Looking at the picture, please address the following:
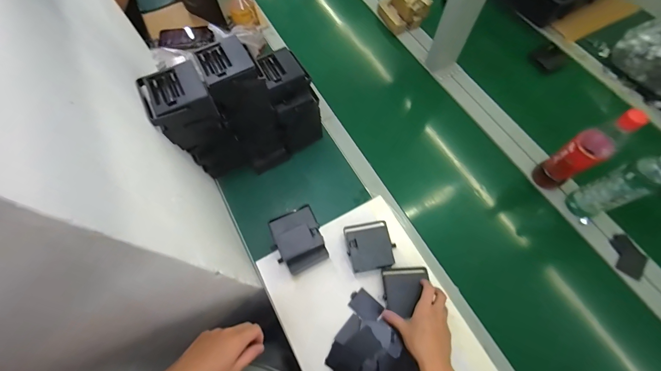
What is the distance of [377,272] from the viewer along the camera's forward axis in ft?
1.980

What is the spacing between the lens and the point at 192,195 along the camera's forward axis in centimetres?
47.7

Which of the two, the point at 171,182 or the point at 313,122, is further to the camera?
the point at 313,122

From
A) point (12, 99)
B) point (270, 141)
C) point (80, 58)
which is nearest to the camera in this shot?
point (12, 99)

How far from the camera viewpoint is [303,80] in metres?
0.585

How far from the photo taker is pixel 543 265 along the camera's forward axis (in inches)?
55.79

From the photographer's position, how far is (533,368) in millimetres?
1231

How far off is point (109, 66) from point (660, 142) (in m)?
0.901

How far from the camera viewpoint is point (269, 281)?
618mm

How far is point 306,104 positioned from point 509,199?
2.132 feet

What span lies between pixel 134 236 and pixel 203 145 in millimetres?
373

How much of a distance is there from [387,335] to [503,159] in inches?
24.82

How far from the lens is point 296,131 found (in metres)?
0.664

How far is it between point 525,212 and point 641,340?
71.2cm

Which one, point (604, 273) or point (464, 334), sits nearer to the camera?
point (464, 334)

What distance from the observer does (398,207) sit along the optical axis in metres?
0.683

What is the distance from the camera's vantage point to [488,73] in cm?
93.6

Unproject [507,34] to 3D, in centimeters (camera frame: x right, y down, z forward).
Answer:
(53.7, -45.9, 89.6)

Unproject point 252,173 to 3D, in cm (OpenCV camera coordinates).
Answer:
(-18.8, -2.9, 71.0)

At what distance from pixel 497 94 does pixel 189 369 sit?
3.362 ft

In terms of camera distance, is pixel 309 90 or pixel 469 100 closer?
pixel 309 90

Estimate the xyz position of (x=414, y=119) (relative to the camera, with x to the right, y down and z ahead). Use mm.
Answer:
(313, -246, 1105)

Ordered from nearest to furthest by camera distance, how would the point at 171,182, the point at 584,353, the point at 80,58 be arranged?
1. the point at 80,58
2. the point at 171,182
3. the point at 584,353
